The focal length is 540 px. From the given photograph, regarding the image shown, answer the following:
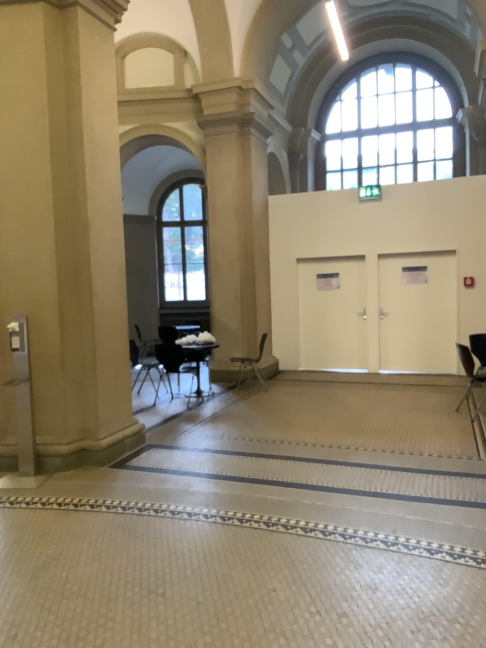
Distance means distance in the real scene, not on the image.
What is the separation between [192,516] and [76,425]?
167 centimetres

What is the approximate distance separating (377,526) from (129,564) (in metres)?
1.52

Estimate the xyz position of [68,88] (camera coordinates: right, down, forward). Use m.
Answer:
(-1.51, -2.00, 4.67)

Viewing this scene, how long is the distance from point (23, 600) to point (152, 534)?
2.79ft

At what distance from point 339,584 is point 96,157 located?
394 centimetres

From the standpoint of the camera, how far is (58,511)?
12.3 ft

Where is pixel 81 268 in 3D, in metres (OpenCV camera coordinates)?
(-1.43, -0.47, 4.78)

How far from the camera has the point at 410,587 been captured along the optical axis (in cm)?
272

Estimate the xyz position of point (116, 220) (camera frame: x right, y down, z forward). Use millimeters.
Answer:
(-1162, -928, 4957)

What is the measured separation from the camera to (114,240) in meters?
4.95

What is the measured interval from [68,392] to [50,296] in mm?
849

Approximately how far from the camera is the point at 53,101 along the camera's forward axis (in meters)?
4.62

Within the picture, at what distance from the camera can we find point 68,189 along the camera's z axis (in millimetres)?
4695

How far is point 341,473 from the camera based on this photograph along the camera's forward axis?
4.37 m

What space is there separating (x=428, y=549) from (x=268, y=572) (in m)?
0.93

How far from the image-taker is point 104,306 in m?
4.89

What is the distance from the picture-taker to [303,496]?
393cm

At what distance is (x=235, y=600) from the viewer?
2.65m
